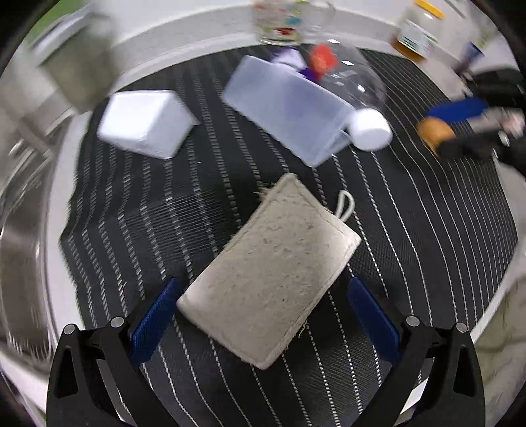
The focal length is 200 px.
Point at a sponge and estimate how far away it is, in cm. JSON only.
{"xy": [270, 279], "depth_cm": 10.2}
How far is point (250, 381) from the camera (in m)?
0.101
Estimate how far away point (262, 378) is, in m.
0.102
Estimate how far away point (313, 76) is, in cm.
13.6
